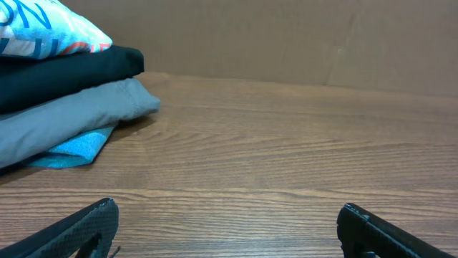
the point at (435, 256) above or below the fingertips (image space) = below
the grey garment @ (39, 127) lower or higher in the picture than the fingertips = higher
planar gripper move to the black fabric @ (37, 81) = left: 0.236 meters, then up: 0.001 meters
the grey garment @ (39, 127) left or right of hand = left
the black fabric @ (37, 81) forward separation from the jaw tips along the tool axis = 0.208 meters
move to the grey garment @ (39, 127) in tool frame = left: 0.229 meters, then down: 0.047 meters, then forward: 0.177 meters
